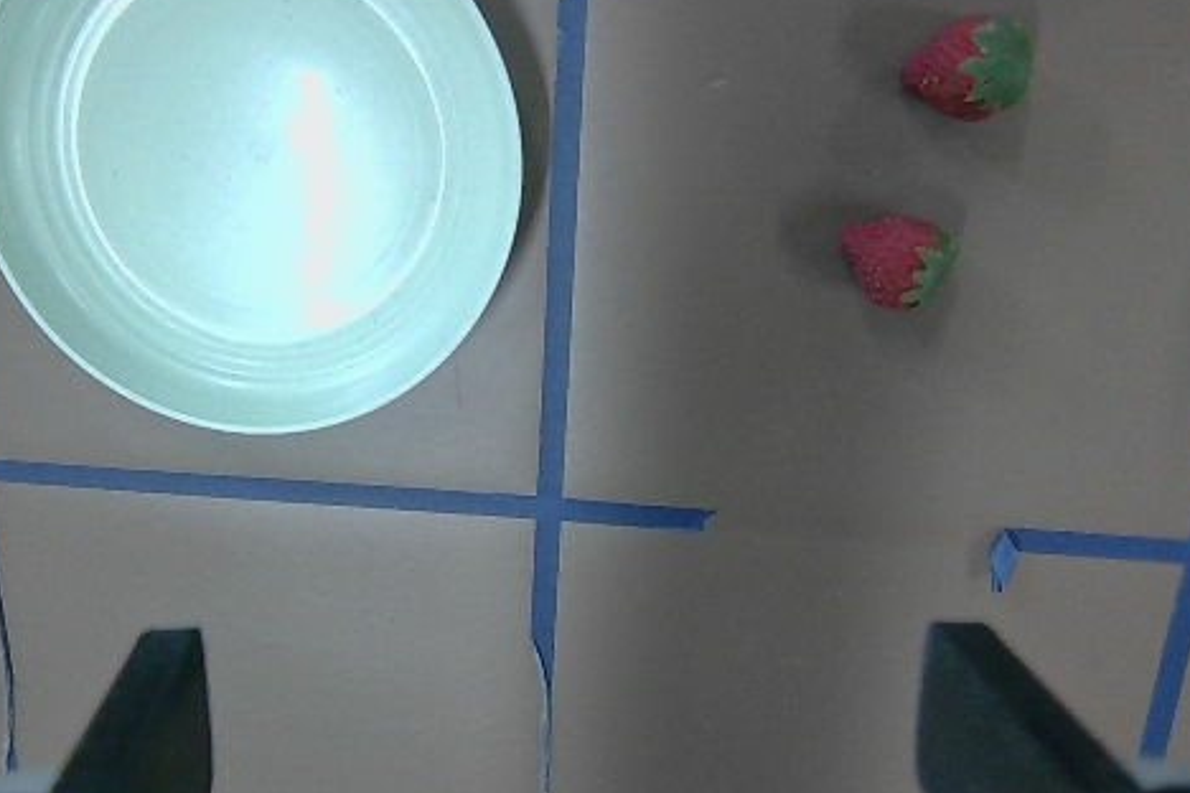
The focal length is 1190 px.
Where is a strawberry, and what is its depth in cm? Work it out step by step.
Position in the image: (972, 69)
Edge pixels: (940, 34), (1010, 104)
Apparent size = sqrt((1010 - 940)^2 + (104 - 34)^2) = 99 px
True size: about 3.1 cm
Distance = focal length * true size / apparent size = 1190 * 3.1 / 99 = 37.3 cm
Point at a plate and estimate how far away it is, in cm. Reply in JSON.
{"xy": [242, 146], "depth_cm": 42.2}
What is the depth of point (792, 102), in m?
0.401
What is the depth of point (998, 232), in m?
0.405
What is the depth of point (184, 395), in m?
0.445
